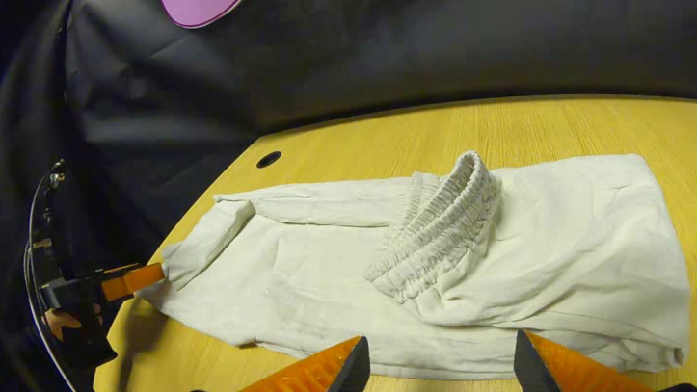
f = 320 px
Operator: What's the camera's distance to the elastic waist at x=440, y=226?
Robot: About 209mm
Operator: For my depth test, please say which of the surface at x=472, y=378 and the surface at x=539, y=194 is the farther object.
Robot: The surface at x=539, y=194
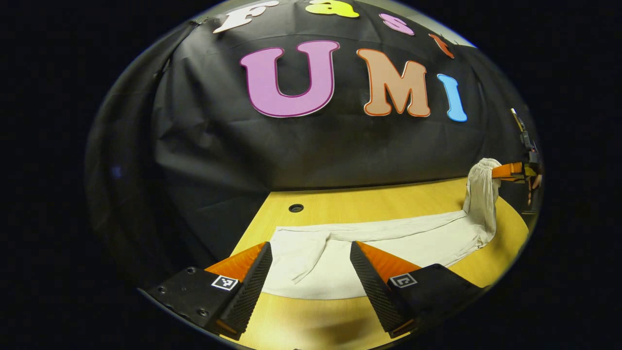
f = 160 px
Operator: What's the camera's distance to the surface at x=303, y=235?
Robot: About 396mm
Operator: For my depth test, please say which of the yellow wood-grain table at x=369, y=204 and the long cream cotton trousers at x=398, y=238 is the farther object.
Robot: The yellow wood-grain table
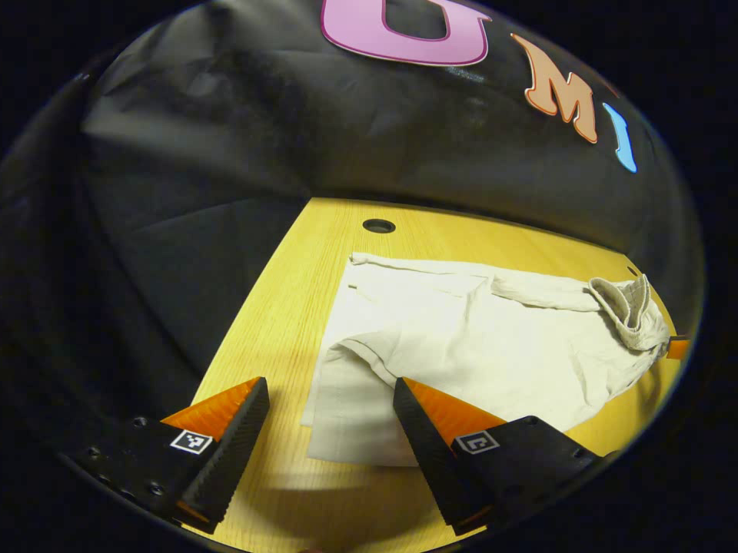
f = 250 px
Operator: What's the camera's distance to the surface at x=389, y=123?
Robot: About 344mm
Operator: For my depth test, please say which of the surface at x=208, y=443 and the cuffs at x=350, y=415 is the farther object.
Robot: The cuffs at x=350, y=415
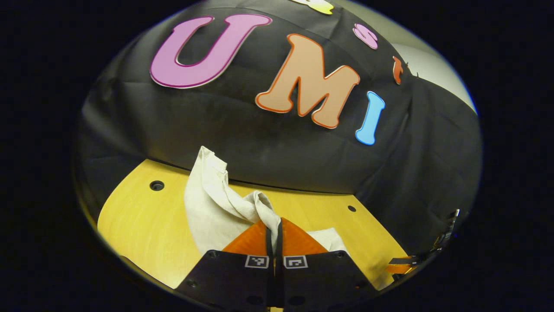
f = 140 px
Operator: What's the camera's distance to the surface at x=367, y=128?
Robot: About 459mm
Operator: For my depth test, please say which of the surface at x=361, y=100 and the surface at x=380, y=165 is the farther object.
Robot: The surface at x=380, y=165
